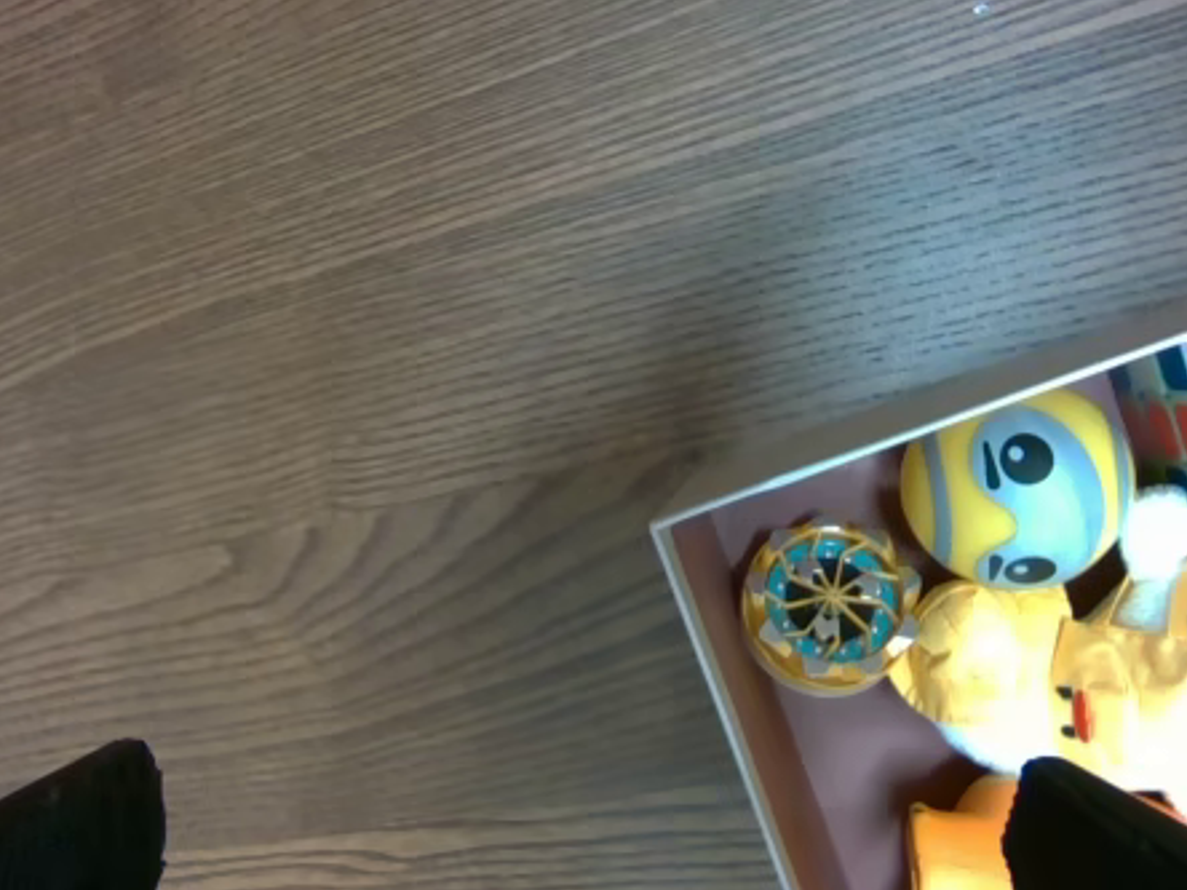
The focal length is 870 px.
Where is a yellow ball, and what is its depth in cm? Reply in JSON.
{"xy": [1019, 477], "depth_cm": 21.8}
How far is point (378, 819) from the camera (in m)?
0.339
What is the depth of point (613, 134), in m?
0.286
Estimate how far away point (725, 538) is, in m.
0.294
